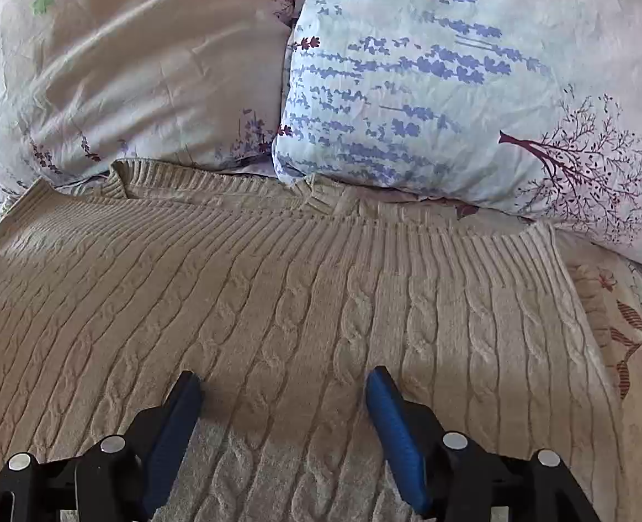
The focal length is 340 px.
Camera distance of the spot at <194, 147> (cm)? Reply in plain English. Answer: The camera sees the spot at <194, 147> at a depth of 24 centimeters.
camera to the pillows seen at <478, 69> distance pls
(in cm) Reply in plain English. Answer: The distance between the lens and the pillows seen at <478, 69> is 16 centimeters.
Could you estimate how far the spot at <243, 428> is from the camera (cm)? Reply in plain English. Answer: From the viewpoint of this photo, the spot at <243, 428> is 11 centimeters away.
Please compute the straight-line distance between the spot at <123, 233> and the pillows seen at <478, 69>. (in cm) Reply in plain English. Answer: A straight line from the spot at <123, 233> to the pillows seen at <478, 69> would be 24 centimeters long.
